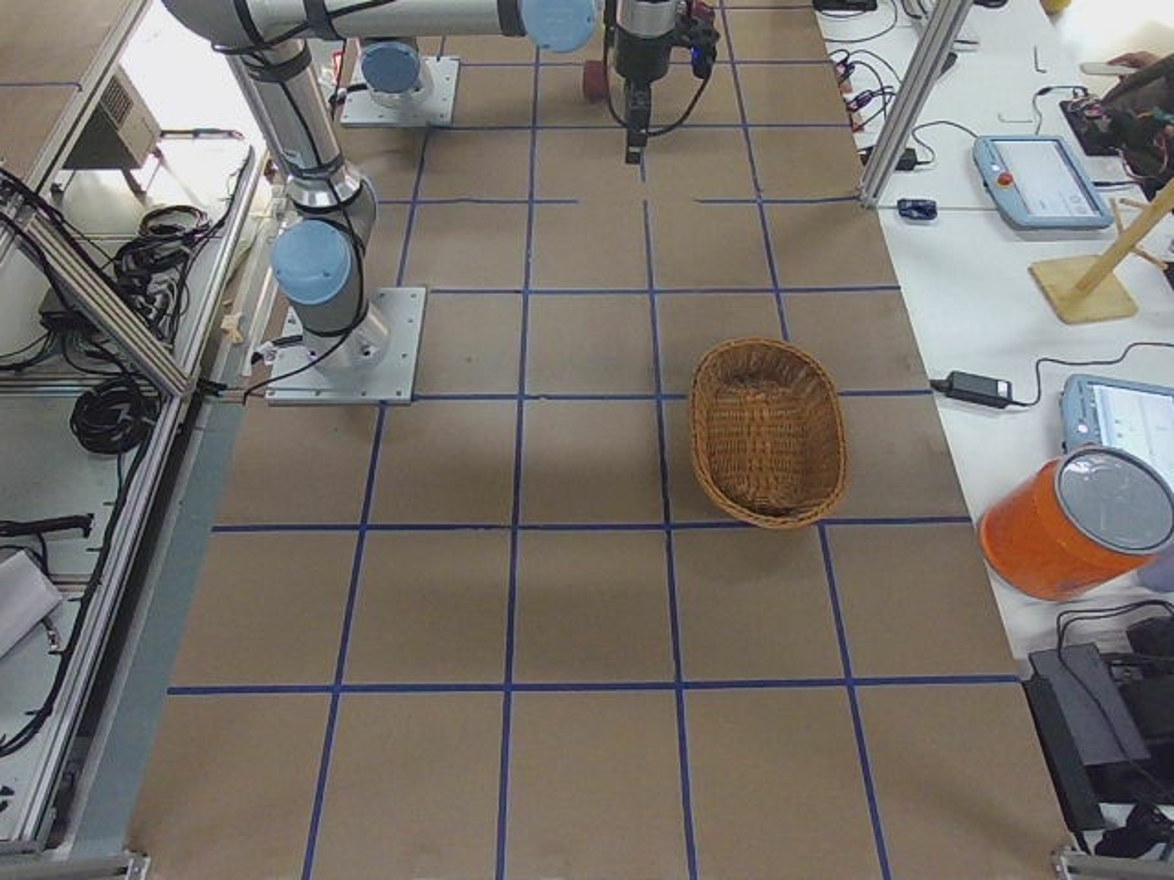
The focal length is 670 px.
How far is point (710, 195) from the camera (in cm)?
143.8
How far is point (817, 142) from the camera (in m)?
1.513
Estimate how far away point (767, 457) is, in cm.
110.2
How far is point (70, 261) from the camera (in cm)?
154.3
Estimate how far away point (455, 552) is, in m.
1.046
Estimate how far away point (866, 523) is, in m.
1.059
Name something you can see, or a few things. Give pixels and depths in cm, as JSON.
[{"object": "grey metal box", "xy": [123, 132], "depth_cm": 221.0}, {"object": "orange bucket with lid", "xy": [1081, 521], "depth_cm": 91.9}, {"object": "woven wicker basket", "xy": [767, 415], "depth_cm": 114.1}, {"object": "aluminium frame rail", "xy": [938, 39], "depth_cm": 110.2}, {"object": "small blue device", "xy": [912, 208], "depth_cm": 149.7}, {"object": "black laptop case", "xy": [1105, 721], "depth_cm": 90.1}]
